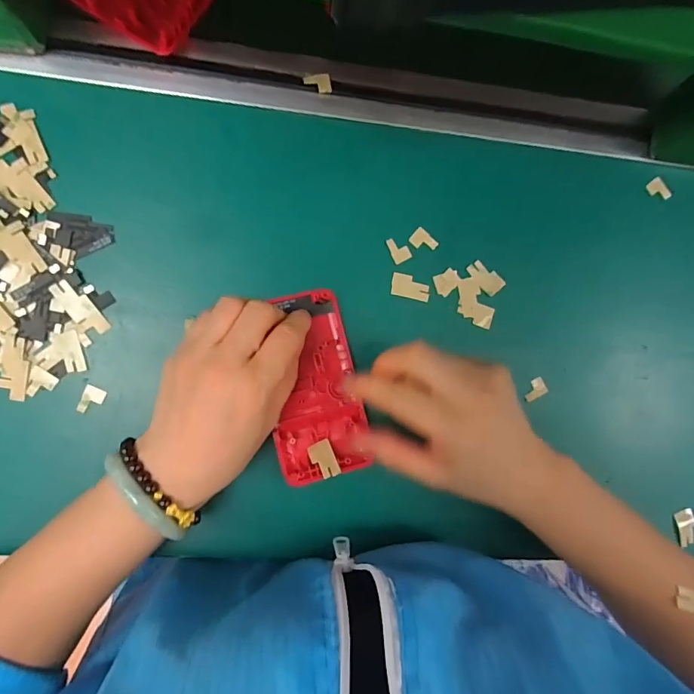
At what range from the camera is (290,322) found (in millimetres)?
265

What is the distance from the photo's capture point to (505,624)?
219 millimetres

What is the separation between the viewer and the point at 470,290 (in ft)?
1.064

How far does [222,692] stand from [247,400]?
0.407 ft

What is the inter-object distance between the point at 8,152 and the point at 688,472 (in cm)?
56.5

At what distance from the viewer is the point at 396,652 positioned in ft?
0.572

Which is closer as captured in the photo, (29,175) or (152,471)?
(152,471)

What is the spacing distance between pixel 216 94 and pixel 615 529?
37.2cm

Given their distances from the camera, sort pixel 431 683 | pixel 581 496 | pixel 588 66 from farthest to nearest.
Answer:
pixel 588 66, pixel 581 496, pixel 431 683

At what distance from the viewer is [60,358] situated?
0.940ft

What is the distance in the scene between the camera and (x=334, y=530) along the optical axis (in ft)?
1.024

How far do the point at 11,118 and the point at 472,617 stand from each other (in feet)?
1.284

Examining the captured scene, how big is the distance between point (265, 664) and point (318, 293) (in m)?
0.206

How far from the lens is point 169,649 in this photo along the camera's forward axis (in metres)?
0.204

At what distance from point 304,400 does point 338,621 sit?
0.436 ft

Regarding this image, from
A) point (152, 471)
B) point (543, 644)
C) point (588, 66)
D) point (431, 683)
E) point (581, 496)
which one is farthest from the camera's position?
point (588, 66)

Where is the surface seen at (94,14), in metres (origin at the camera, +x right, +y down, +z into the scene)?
(-0.159, -0.209, 0.282)

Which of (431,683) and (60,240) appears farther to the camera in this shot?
(60,240)

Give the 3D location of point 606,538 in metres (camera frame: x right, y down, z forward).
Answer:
(0.156, 0.115, 0.270)

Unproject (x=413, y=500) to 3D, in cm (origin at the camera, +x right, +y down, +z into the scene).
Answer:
(4.6, 10.8, 31.5)

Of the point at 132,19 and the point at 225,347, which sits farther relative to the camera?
the point at 132,19

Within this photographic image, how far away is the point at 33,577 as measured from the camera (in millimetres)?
234

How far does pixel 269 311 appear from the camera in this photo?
260mm
